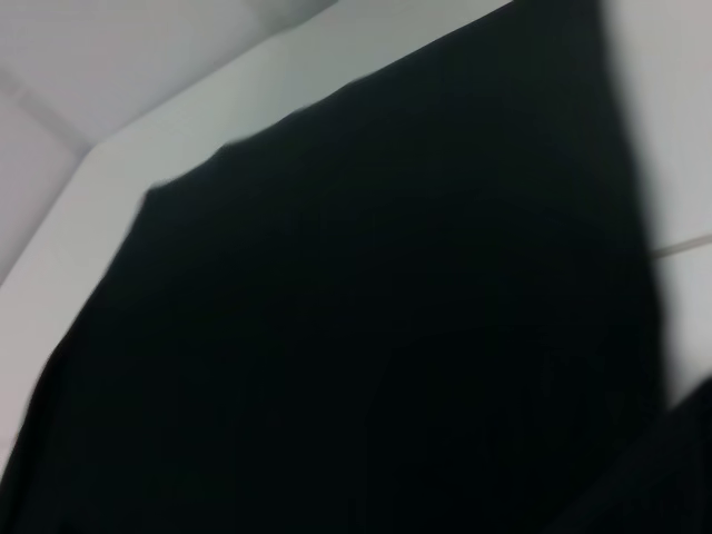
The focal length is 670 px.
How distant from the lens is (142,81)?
0.992 m

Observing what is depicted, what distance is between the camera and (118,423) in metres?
0.476

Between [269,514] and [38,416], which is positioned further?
[38,416]

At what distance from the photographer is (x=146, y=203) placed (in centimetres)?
74.5

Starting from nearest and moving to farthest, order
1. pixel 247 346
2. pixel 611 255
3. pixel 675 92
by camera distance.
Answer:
1. pixel 611 255
2. pixel 675 92
3. pixel 247 346

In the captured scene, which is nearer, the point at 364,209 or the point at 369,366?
the point at 369,366

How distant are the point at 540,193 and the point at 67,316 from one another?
496 mm

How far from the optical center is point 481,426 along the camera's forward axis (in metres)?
0.303

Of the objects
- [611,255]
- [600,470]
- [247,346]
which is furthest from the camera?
[247,346]

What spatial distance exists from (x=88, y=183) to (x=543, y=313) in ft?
2.624

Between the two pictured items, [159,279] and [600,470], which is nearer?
[600,470]

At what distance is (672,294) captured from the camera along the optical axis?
293mm

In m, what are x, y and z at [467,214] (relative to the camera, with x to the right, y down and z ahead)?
(0.064, -0.034, 0.408)

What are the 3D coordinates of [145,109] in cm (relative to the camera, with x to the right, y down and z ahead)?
(-32.8, -24.2, 102.5)

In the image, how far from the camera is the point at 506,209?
39.0 centimetres

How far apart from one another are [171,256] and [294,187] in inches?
5.36

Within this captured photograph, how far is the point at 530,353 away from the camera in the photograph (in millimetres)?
314

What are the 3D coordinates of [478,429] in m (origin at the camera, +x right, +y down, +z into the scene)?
(0.052, 0.072, 0.302)

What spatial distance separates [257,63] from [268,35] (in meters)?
0.069

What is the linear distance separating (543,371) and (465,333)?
5.2 centimetres

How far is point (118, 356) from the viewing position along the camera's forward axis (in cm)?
54.1

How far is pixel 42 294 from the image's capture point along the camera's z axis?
0.759 meters

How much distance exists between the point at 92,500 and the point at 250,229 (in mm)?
234
